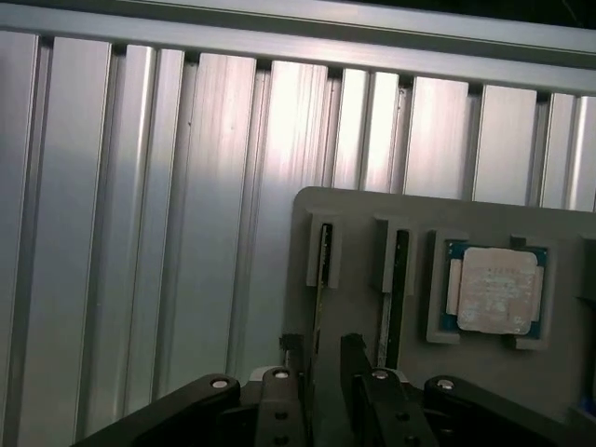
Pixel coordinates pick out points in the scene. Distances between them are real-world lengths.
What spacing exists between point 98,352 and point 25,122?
13.2cm

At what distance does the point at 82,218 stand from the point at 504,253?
0.222 meters

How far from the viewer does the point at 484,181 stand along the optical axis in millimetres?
204

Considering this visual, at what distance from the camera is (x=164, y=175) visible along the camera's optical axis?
0.656 feet

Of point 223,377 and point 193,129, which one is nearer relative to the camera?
point 223,377

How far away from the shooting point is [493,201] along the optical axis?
20.3 cm

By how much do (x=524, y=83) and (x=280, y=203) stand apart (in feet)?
0.504

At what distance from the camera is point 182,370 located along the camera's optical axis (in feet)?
0.655

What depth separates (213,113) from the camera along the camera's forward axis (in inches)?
7.91

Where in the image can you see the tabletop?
(186, 233)

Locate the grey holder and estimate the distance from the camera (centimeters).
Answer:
(372, 209), 19.7 centimeters

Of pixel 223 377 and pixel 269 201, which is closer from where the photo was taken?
pixel 223 377

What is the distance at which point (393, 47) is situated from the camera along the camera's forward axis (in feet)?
0.676

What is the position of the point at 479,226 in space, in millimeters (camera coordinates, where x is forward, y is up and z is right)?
(197, 1, 98)

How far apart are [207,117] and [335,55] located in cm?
7.9

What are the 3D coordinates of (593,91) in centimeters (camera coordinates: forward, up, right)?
(20.6, 7.7, 16.8)

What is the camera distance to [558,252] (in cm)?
19.8

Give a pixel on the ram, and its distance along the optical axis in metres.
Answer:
[323, 279], 0.178 metres

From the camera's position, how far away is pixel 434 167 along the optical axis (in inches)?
7.99
